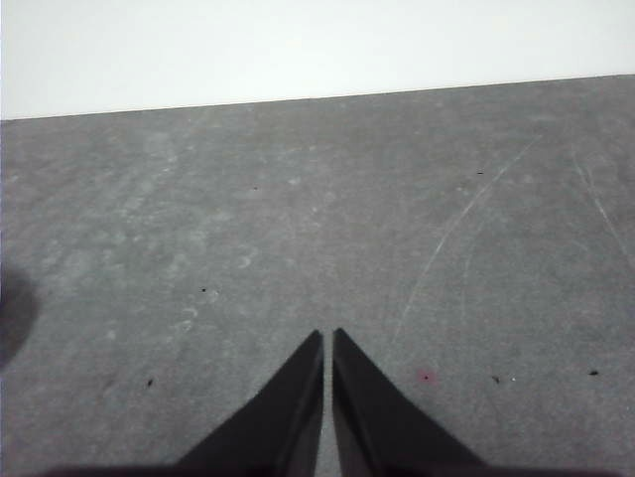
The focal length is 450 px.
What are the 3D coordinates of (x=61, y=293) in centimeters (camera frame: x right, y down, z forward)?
(-19.8, 4.2, 33.6)

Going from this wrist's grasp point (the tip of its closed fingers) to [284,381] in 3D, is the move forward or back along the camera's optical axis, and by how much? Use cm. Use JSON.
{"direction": "back", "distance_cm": 3.1}

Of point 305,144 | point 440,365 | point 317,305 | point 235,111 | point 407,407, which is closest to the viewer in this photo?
point 407,407

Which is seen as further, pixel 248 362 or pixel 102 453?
pixel 248 362

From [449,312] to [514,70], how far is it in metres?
0.53

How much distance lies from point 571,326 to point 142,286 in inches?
11.60

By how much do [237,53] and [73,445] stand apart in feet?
1.88

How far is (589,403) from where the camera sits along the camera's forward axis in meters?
0.23

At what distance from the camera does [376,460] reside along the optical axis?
2.67 inches

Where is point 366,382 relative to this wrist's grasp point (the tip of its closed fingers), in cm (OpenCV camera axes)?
(0.7, 0.0, -3.3)

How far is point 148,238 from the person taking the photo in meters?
0.39

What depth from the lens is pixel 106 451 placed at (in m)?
0.23

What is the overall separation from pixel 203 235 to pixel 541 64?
0.58m

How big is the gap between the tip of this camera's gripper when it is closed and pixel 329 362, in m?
0.15

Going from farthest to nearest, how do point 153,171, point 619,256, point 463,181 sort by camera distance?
1. point 153,171
2. point 463,181
3. point 619,256

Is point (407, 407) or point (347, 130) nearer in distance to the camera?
point (407, 407)

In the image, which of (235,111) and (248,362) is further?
(235,111)

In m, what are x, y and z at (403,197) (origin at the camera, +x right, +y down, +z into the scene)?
(0.074, -0.038, 0.422)

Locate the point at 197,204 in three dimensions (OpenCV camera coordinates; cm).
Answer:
(-12.6, -3.2, 44.1)

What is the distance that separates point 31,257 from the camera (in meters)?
0.38

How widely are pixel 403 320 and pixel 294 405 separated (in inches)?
8.44

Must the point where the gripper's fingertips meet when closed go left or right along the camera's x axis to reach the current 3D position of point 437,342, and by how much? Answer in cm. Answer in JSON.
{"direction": "right", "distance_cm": 6.7}

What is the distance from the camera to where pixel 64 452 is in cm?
22.7

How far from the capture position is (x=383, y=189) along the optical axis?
439mm

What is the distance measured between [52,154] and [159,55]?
210mm

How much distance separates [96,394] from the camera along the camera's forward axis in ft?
0.84

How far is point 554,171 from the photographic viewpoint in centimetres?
44.3
